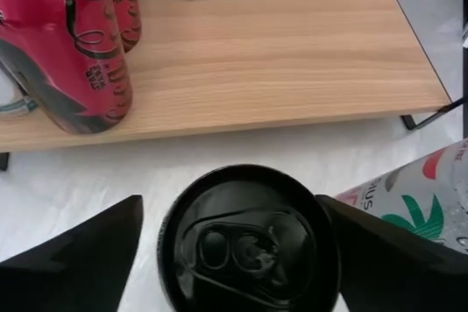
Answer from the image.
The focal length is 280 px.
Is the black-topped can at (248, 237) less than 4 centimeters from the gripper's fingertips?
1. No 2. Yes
2
